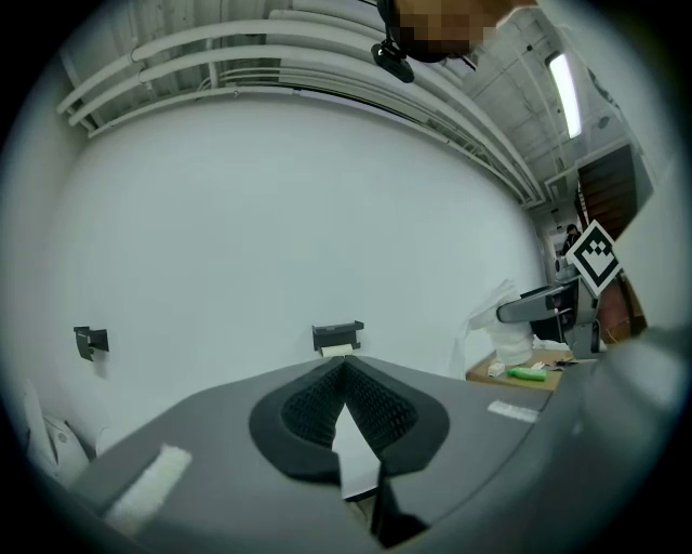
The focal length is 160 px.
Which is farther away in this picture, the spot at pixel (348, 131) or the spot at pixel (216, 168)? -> spot at pixel (348, 131)
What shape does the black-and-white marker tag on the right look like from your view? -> It looks like a diamond, a square turned on its corner.
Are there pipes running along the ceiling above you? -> Yes, there are.
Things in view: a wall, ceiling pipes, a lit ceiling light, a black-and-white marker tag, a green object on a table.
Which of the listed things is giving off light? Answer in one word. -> Light
